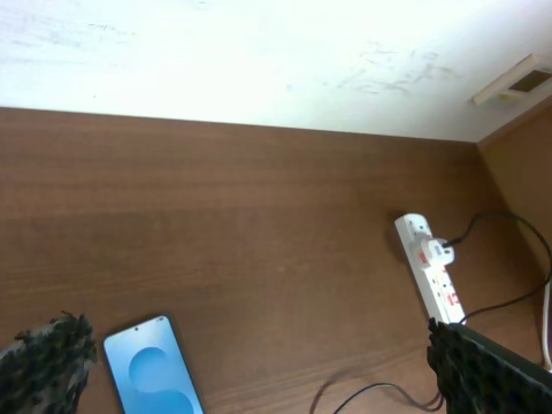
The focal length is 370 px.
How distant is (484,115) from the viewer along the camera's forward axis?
847 millimetres

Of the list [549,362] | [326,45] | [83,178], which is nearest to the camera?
[83,178]

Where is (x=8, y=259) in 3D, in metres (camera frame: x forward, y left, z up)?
(0.384, 0.282, -0.055)

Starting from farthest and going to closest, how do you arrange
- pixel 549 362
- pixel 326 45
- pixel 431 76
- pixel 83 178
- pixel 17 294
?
pixel 549 362, pixel 431 76, pixel 326 45, pixel 83 178, pixel 17 294

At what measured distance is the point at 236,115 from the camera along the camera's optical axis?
1.960 feet

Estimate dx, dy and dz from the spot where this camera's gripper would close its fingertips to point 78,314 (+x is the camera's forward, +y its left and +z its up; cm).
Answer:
(29.8, 20.8, -8.1)

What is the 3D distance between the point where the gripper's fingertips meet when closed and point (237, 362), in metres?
0.389

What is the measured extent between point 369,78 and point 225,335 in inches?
17.51

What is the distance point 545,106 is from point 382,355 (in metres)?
0.708

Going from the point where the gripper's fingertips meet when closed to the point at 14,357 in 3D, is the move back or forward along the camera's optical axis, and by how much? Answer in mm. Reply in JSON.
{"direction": "back", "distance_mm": 24}

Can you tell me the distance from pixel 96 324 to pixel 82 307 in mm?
24

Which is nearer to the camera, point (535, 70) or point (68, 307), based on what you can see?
point (68, 307)

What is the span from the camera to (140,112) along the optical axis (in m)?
0.528

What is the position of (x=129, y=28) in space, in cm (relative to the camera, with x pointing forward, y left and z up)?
(40.0, 15.9, 19.4)

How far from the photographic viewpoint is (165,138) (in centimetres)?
54.0

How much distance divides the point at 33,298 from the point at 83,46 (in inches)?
10.86

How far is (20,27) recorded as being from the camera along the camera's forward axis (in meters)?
0.364

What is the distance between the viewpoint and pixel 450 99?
0.737 m

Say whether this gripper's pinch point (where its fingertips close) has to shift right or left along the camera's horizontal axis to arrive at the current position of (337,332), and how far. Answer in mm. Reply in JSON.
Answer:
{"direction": "right", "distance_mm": 91}

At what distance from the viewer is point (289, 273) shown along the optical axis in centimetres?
54.0

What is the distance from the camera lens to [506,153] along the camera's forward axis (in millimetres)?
931

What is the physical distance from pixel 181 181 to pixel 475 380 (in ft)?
1.574

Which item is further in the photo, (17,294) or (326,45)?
(326,45)

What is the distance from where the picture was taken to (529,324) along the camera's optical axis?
75.5 centimetres

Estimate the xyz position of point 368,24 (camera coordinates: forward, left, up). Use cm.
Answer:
(49.0, -12.1, 23.9)

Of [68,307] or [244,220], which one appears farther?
[244,220]

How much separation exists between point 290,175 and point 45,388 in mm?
557
